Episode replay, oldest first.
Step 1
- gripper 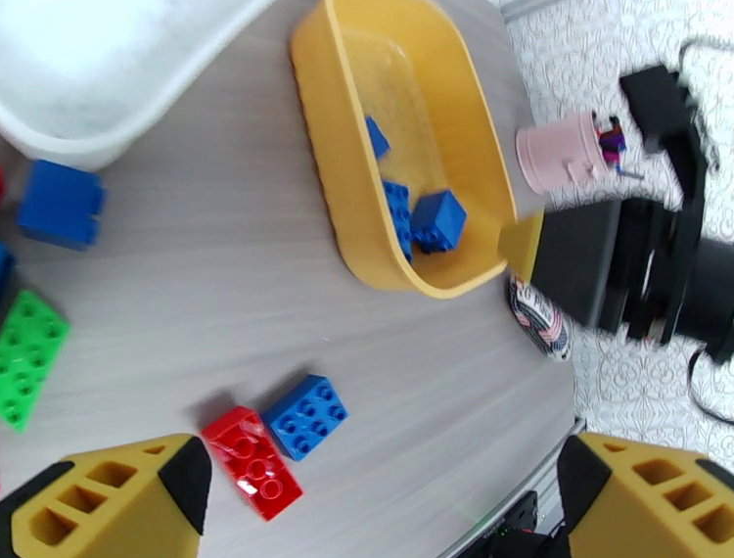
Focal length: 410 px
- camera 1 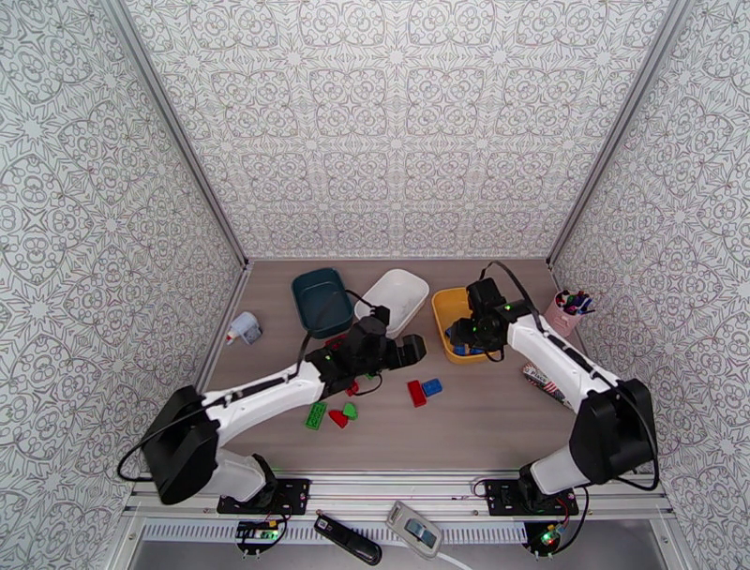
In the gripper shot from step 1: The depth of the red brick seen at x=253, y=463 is 20.3 cm.
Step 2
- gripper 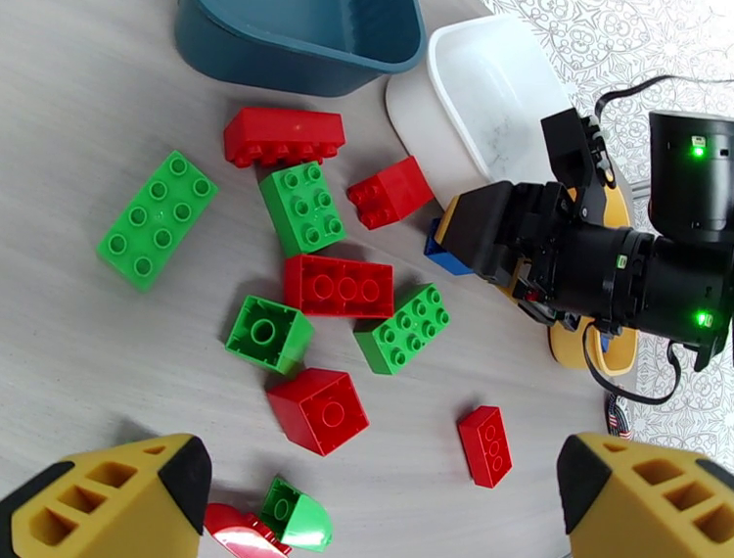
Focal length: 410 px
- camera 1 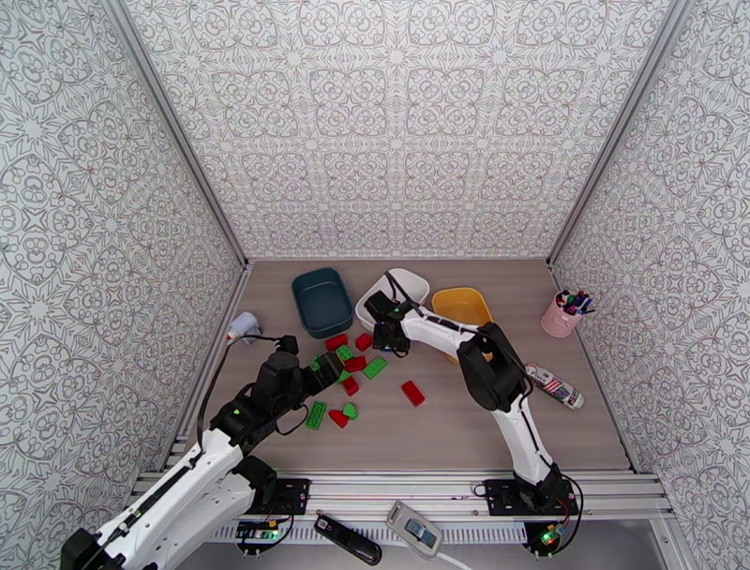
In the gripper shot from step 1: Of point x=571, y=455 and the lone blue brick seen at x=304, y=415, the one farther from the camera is the lone blue brick seen at x=304, y=415.
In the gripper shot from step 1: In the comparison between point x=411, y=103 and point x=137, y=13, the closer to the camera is point x=137, y=13.
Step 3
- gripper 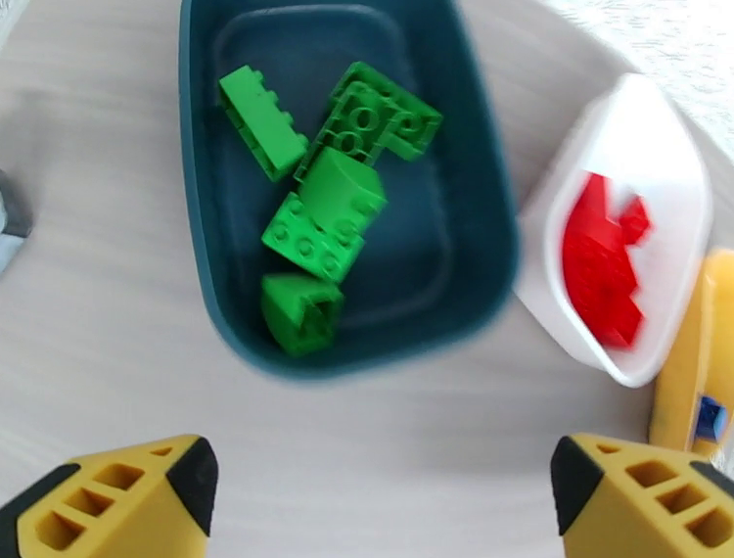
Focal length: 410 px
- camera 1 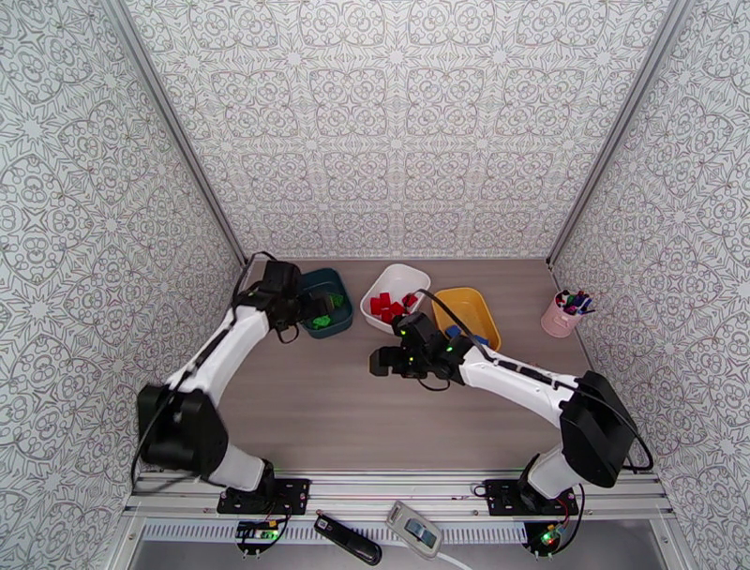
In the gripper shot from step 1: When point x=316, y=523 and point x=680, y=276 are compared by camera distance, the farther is point x=316, y=523.
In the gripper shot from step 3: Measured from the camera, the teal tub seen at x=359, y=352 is 19.9 cm away.
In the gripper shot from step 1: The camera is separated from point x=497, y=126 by 48.8 cm.
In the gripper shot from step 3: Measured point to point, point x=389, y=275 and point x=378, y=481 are 14.0 cm apart.
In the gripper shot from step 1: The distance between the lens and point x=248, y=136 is 24.9 cm.
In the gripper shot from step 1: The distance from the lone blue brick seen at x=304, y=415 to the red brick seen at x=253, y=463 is 4.3 cm.
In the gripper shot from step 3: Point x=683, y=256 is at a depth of 29.0 cm.
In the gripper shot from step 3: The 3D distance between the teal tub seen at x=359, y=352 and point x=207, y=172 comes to 12.3 cm.
